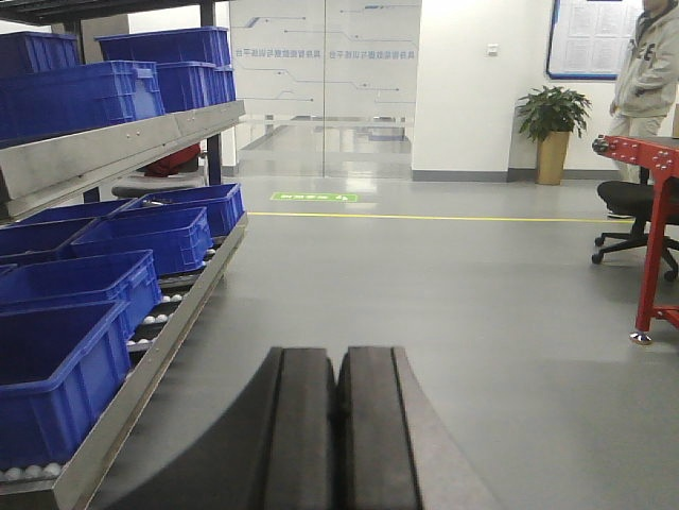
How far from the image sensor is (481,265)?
290.6 cm

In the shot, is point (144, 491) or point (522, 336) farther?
point (522, 336)

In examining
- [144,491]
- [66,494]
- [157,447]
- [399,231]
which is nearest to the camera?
[144,491]

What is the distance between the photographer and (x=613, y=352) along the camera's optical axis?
2.021 meters

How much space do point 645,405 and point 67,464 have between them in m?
1.693

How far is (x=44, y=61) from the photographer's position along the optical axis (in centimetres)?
141.5

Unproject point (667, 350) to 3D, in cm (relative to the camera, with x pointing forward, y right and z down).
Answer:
(202.6, 132.3, 45.4)

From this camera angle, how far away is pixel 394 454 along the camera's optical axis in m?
0.084

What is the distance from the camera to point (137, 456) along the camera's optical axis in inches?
58.32

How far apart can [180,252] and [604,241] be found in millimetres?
2710

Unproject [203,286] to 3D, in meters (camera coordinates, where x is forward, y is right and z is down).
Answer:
(1.766, -0.413, 0.182)

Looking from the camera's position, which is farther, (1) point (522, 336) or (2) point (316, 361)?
(1) point (522, 336)

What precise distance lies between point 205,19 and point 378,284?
150.2 cm

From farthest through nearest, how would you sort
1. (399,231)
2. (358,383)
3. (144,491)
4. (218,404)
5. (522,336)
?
(399,231)
(522,336)
(218,404)
(358,383)
(144,491)

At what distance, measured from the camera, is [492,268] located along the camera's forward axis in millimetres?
2869

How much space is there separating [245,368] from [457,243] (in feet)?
5.928

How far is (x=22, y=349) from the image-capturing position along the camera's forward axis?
3.597 feet

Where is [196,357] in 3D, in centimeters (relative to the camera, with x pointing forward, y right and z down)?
(197.7, -48.6, 47.2)

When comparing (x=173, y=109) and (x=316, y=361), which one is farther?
(x=173, y=109)

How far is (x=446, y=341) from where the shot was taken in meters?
2.096

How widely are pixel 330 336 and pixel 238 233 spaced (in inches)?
24.84

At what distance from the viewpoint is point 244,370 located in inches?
74.58

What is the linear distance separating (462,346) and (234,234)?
3.474 feet
